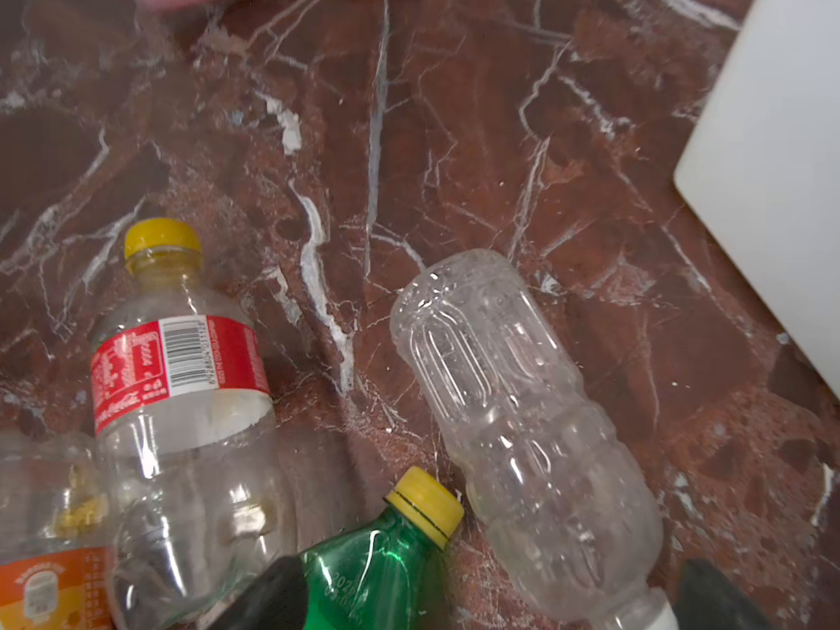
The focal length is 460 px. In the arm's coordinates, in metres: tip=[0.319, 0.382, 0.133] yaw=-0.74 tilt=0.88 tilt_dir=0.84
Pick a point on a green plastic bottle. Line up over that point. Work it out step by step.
Green plastic bottle: at (366, 569)
Spot straight below the gripper: (483, 554)
Error right in the picture ≈ -0.045 m
Error up in the picture ≈ -0.003 m
Picture right, in the arm's axes = (cos(yaw), sin(yaw)) = (cos(-0.74), sin(-0.74)) = (0.738, -0.674)
Picture up, in the arm's axes = (-sin(yaw), cos(yaw)) = (0.674, 0.738)
Move = error right × picture right + error up × picture up = -0.045 × (0.738, -0.674) + (-0.003) × (0.674, 0.738) = (-0.035, 0.028) m
New position = tip + move = (0.319, 0.382) + (-0.035, 0.028) = (0.284, 0.410) m
Length of the move = √((-0.035)² + 0.028²) = 0.045 m
Lined up before moving (within 0.02 m)? 0.045 ≥ 0.02, so no
